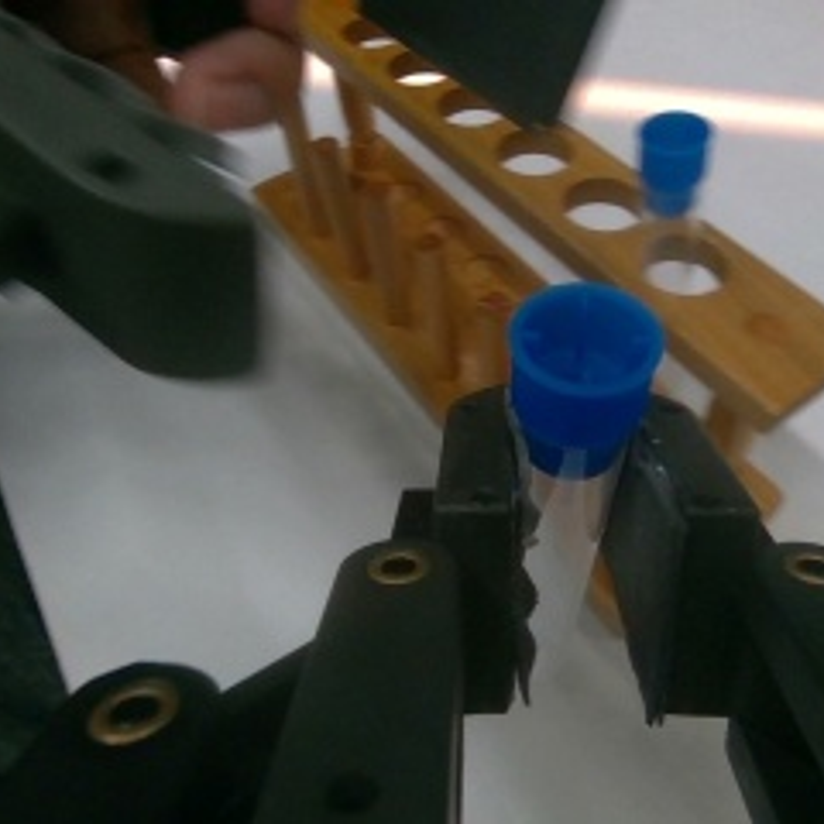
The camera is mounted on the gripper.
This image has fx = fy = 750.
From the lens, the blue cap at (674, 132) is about 6 inches away.
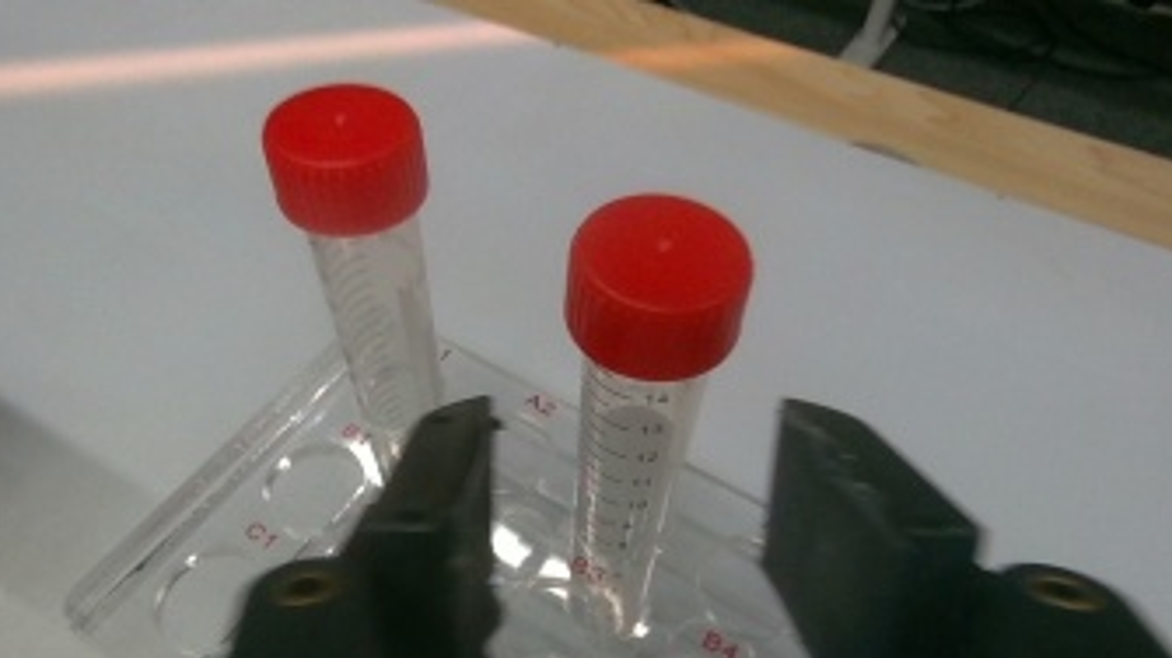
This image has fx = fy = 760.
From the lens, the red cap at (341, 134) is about 4 inches away.
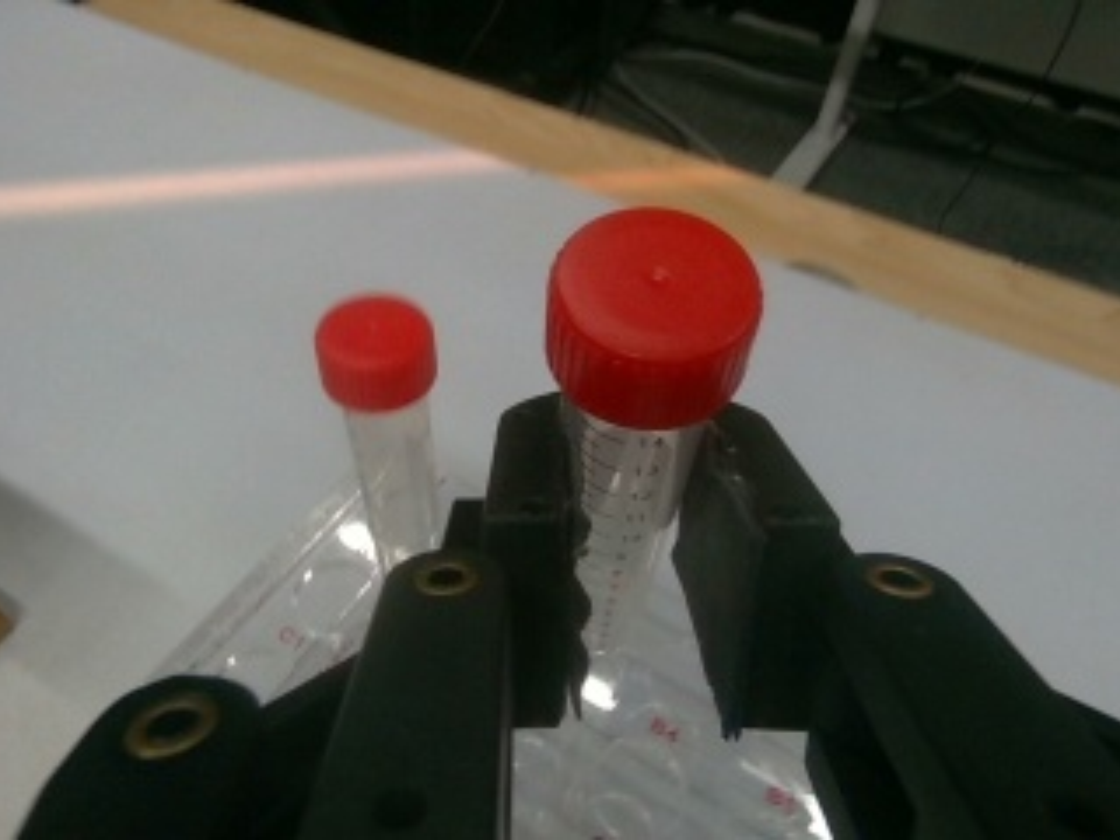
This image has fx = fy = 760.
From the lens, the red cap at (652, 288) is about 2 inches away.
